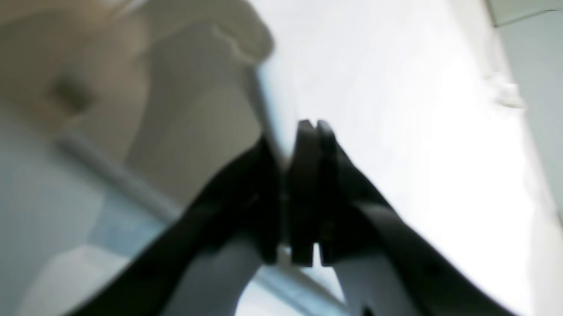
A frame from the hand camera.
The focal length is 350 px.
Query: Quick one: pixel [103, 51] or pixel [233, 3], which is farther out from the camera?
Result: Pixel [233, 3]
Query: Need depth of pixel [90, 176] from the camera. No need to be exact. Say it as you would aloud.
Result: Fifteen centimetres
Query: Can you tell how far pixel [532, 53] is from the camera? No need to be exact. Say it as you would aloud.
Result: Sixty-five centimetres
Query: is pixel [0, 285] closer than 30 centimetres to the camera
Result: Yes
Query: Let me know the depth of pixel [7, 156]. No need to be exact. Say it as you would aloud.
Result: Thirteen centimetres
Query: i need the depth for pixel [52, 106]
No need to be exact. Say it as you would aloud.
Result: Fifteen centimetres
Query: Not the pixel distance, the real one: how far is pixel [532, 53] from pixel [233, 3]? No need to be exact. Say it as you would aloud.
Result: Sixty-nine centimetres
